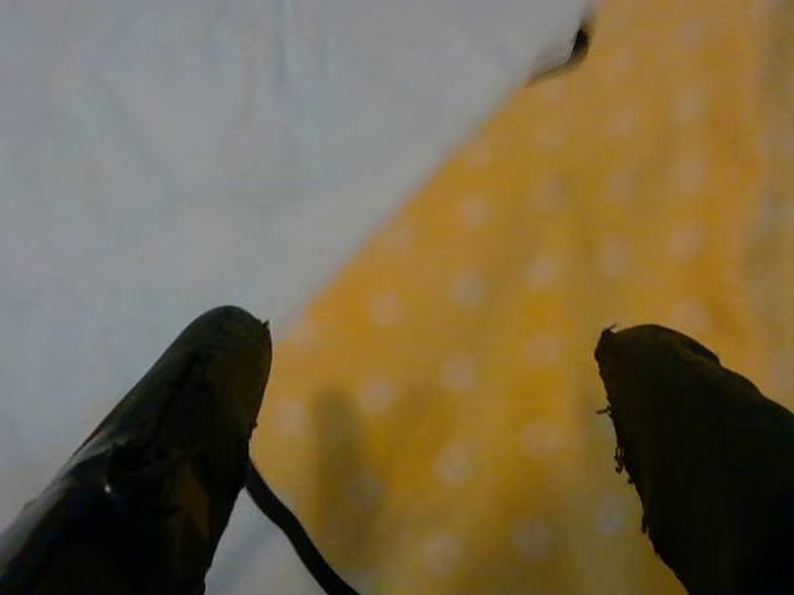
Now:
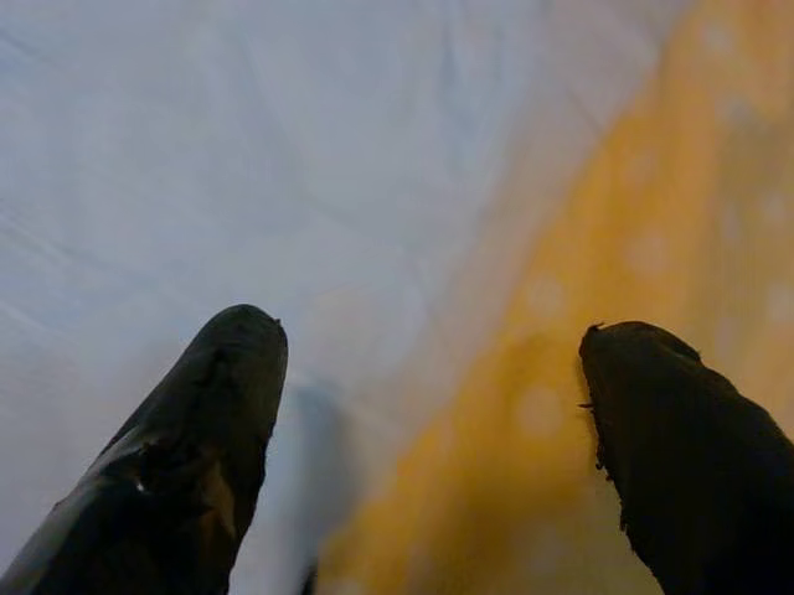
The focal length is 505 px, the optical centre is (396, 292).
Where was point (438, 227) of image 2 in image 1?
[276, 189]
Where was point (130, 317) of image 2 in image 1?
[37, 303]
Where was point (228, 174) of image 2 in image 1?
[102, 178]
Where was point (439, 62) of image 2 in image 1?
[270, 55]
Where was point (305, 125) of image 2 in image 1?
[162, 127]
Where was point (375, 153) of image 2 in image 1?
[222, 140]
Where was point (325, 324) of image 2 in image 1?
[194, 279]
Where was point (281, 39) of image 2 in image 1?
[132, 57]
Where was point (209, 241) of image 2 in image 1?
[93, 233]
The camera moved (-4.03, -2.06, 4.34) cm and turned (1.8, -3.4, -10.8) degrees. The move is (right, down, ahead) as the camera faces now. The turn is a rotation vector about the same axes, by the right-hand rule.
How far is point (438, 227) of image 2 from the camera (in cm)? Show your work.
In image 1: (276, 189)
Lens distortion: small
Corrected for the turn = (276, 189) rotated by (-1.8, 3.4, 10.8) degrees = (327, 189)
Disparity in x = 327 − 438 = -111 px
Pixels from centre = 327 − 396 = -69 px
Depth = (focal length × move right − pixels from centre × move ahead) / disparity = (505 × (-4.03) − (-69) × 4.34) / (-111) = (-2035.15 − (-299.46)) / (-111) = -1735.69 / (-111) = 15.6 cm
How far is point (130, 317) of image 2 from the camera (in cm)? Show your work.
In image 1: (37, 303)
Lens distortion: small
Corrected for the turn = (37, 303) rotated by (-1.8, 3.4, 10.8) degrees = (83, 256)
Disparity in y = 256 − 317 = -61 px
Pixels from centre = 256 − 292 = -36 px
Depth = (focal length × move down − pixels from centre × move ahead) / disparity = (505 × (-2.06) − (-36) × 4.34) / (-61) = (-1040.3 − (-156.24)) / (-61) = -884.06 / (-61) = 14.5 cm
